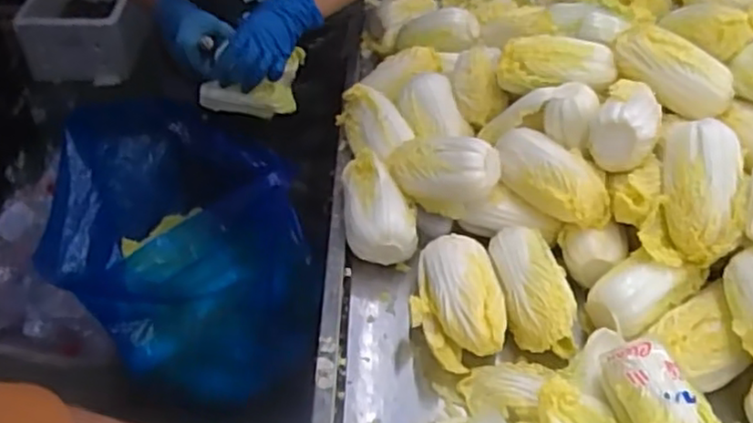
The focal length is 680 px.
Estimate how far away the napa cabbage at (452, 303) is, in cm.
70.4
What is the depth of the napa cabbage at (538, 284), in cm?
70.4
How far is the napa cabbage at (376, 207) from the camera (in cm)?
78.7
